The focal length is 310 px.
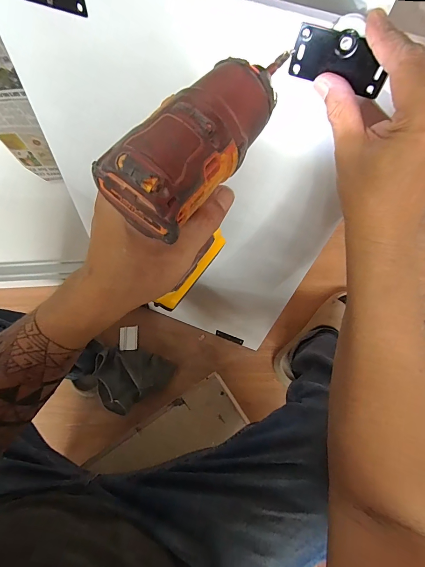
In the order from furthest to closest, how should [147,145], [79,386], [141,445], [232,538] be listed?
[79,386], [141,445], [232,538], [147,145]

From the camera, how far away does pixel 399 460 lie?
0.23 metres

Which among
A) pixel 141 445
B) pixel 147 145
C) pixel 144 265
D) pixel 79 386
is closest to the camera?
pixel 147 145

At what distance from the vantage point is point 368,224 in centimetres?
24.5

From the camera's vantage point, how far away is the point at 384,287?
24.9 centimetres

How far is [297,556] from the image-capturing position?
310 mm

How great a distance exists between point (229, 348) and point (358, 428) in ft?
1.86

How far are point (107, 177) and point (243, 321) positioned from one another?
651 millimetres

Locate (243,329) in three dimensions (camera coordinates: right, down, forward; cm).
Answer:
(7.8, 11.4, 78.1)

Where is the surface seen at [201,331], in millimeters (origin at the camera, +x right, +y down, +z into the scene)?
(-29, 128, 833)

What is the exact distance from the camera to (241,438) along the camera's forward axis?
0.40m

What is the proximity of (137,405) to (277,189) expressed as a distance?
680 mm

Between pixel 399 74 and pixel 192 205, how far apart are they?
16.2cm

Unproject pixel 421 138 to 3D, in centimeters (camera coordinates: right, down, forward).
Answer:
(13.4, -9.3, 19.9)

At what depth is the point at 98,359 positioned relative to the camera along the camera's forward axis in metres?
0.73

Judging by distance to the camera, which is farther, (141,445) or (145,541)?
(141,445)

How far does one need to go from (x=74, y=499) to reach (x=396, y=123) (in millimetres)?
468

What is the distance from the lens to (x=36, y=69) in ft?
1.20

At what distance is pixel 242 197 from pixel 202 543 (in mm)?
393

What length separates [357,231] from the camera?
0.25m

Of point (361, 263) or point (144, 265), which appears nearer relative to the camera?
point (144, 265)

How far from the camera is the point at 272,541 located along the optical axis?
31.4 cm

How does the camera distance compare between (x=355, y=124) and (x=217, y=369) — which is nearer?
(x=355, y=124)
